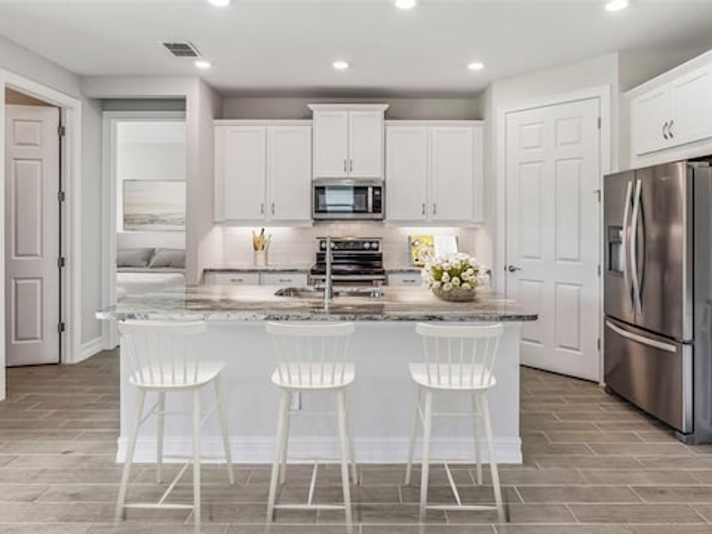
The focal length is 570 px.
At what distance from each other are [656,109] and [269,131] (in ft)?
11.6

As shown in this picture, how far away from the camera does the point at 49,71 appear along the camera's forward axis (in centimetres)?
499

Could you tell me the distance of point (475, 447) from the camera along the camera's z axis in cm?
299

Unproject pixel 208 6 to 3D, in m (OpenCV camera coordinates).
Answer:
(-0.95, -1.68, 3.75)

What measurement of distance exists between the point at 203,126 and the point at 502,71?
283 centimetres

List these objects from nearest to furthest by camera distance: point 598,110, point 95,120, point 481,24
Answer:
point 481,24, point 598,110, point 95,120

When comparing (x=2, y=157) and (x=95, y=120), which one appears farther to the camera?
(x=95, y=120)

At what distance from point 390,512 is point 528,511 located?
0.63 m

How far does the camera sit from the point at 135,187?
8876 mm

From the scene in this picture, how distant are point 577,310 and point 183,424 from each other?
3.32 metres

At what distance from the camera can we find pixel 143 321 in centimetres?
287

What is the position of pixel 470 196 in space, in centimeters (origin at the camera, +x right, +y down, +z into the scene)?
(116, -71, 576)

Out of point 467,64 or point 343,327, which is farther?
point 467,64

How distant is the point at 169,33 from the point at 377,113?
217 cm

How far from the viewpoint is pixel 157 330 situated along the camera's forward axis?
8.41 feet

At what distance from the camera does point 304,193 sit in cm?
583

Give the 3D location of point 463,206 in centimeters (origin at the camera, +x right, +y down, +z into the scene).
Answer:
(109, -61, 577)

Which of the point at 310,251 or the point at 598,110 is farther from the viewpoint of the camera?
the point at 310,251

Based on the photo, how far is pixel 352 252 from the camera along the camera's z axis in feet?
19.1

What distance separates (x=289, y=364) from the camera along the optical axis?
8.92 ft

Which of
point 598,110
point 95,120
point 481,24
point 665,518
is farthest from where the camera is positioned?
point 95,120

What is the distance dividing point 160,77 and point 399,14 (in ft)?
8.74

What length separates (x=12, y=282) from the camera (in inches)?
209
